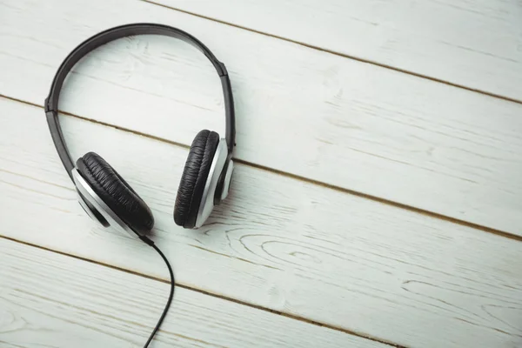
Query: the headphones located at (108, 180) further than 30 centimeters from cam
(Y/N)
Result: Y.
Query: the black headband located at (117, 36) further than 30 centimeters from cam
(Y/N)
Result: Y.
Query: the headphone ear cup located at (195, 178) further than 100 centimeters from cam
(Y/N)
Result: N.
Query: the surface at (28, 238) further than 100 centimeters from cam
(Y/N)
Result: N.
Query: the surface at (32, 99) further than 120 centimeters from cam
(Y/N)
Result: N.
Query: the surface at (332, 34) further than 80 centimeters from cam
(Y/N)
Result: N.
